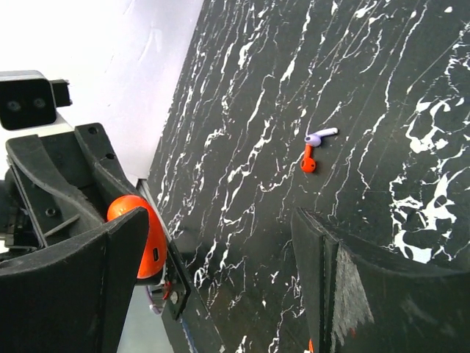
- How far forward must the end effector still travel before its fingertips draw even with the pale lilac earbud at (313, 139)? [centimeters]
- 13.0 cm
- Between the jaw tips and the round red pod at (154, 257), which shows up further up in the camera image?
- the jaw tips
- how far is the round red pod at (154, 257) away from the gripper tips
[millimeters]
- 48 mm
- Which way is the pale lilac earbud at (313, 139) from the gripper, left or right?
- right
